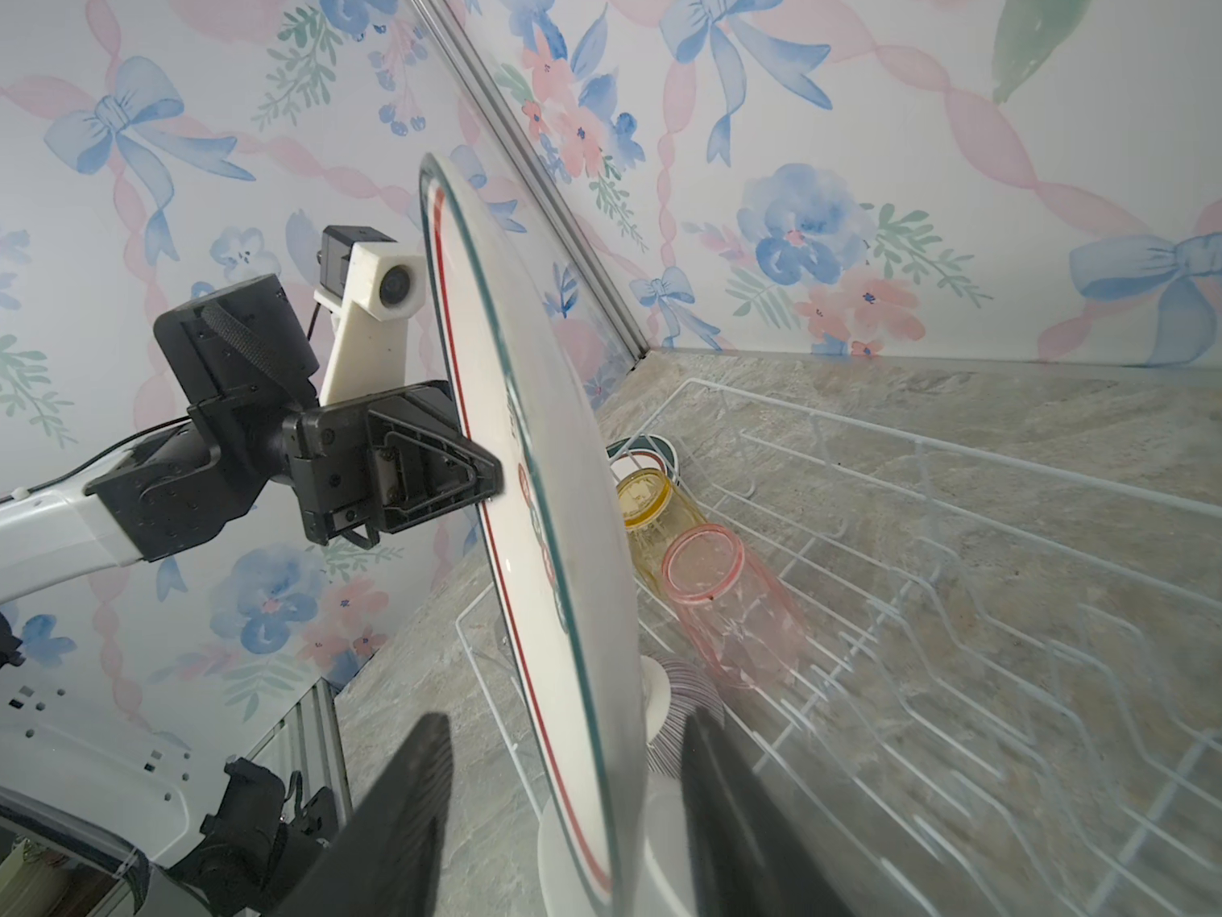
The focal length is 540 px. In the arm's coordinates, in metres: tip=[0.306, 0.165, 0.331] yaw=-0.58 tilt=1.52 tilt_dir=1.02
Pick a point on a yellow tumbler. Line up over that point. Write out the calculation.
Yellow tumbler: pixel (649, 499)
Going straight down, the gripper lands at: (572, 756)
Error right in the picture ≈ -0.035 m, ignoring height (the point only appears right of the landing spot because of the viewpoint)
Error up in the picture ≈ 0.327 m
Picture right, in the arm's axes = (cos(yaw), sin(yaw)) = (cos(-0.58), sin(-0.58)) = (0.836, -0.548)
Picture up, in the arm's axes = (-sin(yaw), cos(yaw)) = (0.548, 0.836)
Move = error right × picture right + error up × picture up = -0.035 × (0.836, -0.548) + 0.327 × (0.548, 0.836) = (0.150, 0.293) m
Goal = tip + move = (0.306, 0.165) + (0.150, 0.293) = (0.456, 0.458) m
Length of the move = √(0.150² + 0.293²) = 0.329 m
Lined up already (within 0.02 m)? 0.329 ≥ 0.02, so no
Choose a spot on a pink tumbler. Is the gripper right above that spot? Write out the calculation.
Pink tumbler: pixel (720, 595)
Going straight down, the gripper lands at: (572, 756)
Error right in the picture ≈ -0.005 m, ignoring height (the point only appears right of the landing spot because of the viewpoint)
Error up in the picture ≈ 0.214 m
Picture right, in the arm's axes = (cos(yaw), sin(yaw)) = (cos(-0.58), sin(-0.58)) = (0.836, -0.548)
Picture up, in the arm's axes = (-sin(yaw), cos(yaw)) = (0.548, 0.836)
Move = error right × picture right + error up × picture up = -0.005 × (0.836, -0.548) + 0.214 × (0.548, 0.836) = (0.113, 0.182) m
Goal = tip + move = (0.306, 0.165) + (0.113, 0.182) = (0.419, 0.347) m
Length of the move = √(0.113² + 0.182²) = 0.214 m
Lined up (within 0.02 m)? 0.214 ≥ 0.02, so no
